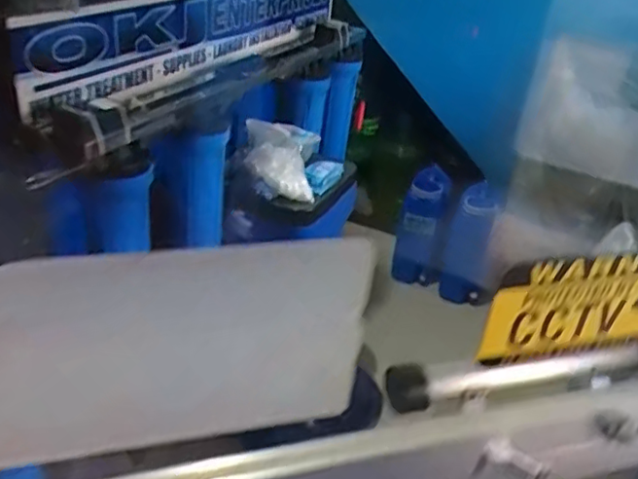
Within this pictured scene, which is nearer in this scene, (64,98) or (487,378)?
(487,378)

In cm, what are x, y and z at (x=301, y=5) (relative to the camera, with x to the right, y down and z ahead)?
(-4.8, -62.8, 167.7)

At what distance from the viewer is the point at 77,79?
40.09 inches

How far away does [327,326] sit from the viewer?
1.367 ft

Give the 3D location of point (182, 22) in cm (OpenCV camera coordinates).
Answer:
(-26.7, -42.3, 122.1)

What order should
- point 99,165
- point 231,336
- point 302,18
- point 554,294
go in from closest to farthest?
point 231,336, point 554,294, point 99,165, point 302,18

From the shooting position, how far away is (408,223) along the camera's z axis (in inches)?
93.97

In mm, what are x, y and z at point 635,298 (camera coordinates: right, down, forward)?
(257, 48, 507)

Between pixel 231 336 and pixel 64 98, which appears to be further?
pixel 64 98

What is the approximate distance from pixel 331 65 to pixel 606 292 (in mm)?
1370

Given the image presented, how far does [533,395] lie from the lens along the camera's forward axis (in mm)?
577

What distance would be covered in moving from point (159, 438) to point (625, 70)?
225.6cm

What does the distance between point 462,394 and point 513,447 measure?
0.197 feet

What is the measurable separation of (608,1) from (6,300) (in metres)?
2.350

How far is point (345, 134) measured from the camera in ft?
6.260

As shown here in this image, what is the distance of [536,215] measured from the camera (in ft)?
7.757

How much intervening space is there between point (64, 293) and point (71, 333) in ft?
0.113

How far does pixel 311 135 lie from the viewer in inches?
62.75

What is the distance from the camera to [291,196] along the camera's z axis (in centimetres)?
134.5

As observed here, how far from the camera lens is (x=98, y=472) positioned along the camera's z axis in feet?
1.414

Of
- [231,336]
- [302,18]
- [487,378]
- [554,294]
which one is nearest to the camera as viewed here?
[231,336]

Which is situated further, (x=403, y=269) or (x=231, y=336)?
(x=403, y=269)

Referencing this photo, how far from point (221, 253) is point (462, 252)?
2158 millimetres
